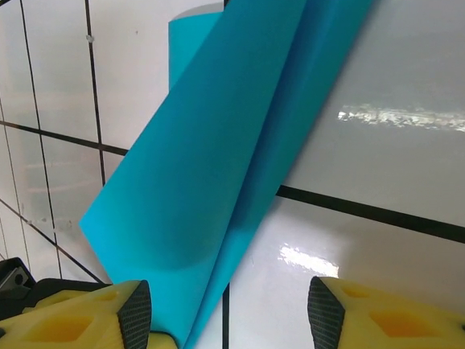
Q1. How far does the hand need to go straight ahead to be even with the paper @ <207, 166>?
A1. 17 millimeters.

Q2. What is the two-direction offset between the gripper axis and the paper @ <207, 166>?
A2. Left by 6 millimeters / up by 33 millimeters.

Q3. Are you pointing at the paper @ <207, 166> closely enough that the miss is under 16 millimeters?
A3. No.

